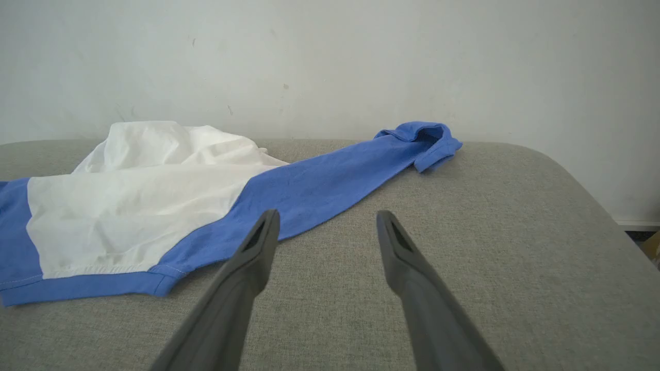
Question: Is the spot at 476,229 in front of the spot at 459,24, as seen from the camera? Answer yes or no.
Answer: Yes

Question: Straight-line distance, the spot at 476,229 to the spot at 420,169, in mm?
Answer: ~95 millimetres

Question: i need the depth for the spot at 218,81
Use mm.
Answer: ~484 millimetres

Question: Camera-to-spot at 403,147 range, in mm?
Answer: ~343 millimetres

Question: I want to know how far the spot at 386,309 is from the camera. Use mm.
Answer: ~192 millimetres

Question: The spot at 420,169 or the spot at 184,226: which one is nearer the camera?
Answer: The spot at 184,226

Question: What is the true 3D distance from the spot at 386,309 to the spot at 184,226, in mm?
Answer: ~192 millimetres

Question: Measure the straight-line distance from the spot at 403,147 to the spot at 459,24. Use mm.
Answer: ~217 millimetres

